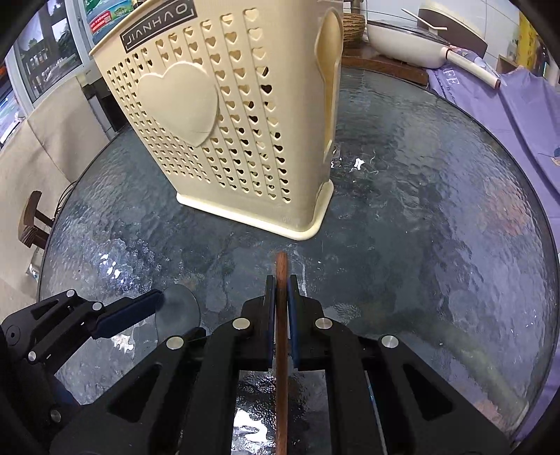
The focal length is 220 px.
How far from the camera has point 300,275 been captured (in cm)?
13.5

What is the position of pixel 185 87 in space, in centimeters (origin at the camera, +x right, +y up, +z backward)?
(-4.1, 6.0, -7.3)

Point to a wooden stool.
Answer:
(29, 211)

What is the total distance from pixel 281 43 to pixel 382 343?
10.5cm

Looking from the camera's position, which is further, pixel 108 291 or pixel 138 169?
pixel 138 169

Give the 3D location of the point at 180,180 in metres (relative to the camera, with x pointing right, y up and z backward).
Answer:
(-0.079, 0.036, -0.156)

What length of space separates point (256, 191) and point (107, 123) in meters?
1.116

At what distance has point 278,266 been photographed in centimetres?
13.3

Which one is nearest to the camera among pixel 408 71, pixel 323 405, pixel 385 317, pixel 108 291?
pixel 323 405

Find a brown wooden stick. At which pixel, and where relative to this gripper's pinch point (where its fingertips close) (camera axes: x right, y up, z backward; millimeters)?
(281, 350), offset (0, -31, 26)

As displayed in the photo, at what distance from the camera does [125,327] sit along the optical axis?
99 mm

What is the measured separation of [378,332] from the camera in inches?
4.26

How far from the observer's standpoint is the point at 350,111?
0.818ft

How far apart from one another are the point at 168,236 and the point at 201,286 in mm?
58

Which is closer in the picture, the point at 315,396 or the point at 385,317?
the point at 315,396

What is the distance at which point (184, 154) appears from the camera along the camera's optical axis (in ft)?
0.401

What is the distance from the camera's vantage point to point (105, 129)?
0.721 meters

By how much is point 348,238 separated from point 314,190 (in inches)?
2.01

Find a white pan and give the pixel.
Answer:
[413, 45]

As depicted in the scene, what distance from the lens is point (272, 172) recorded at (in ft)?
0.348
